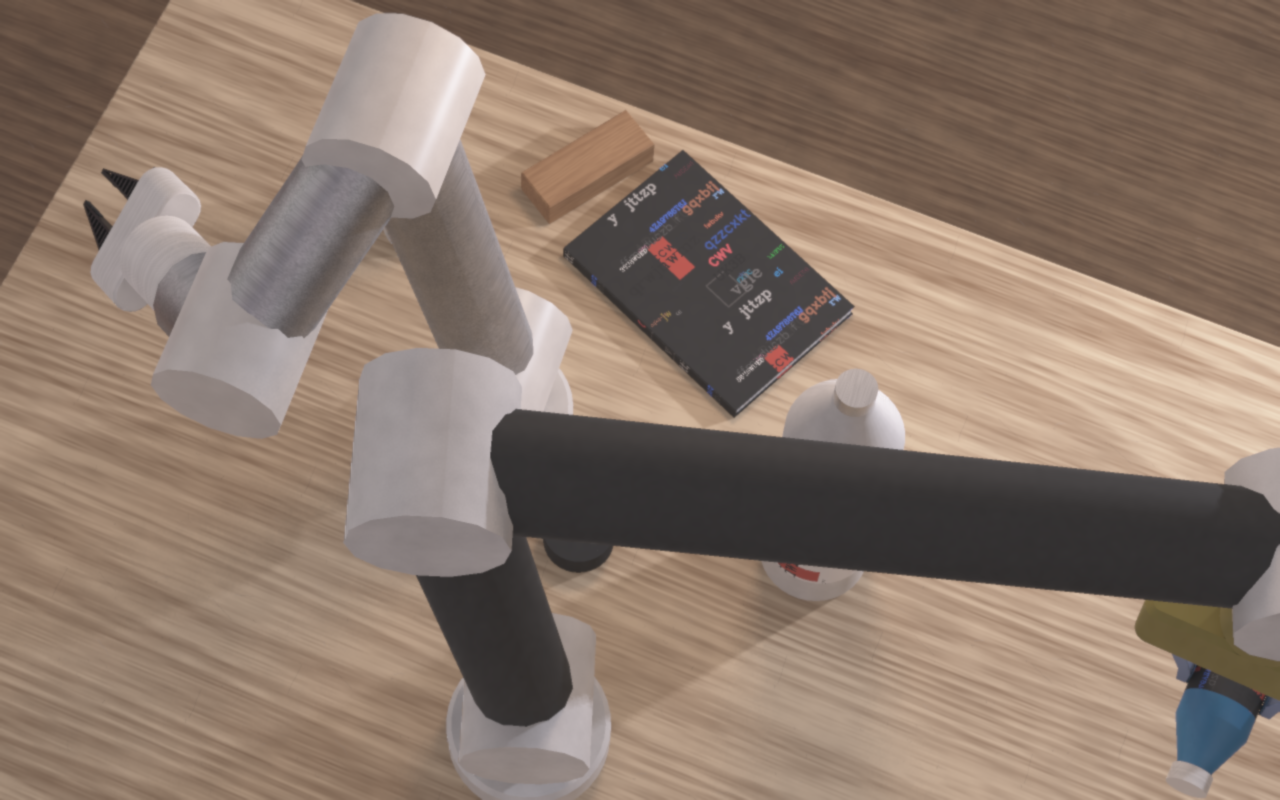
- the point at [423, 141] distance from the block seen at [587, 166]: 0.5m.
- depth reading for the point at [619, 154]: 2.1m.
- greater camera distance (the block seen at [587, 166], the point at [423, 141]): The block seen at [587, 166].
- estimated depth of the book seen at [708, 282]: 2.1m.
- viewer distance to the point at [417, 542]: 1.4m.
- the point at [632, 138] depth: 2.1m.
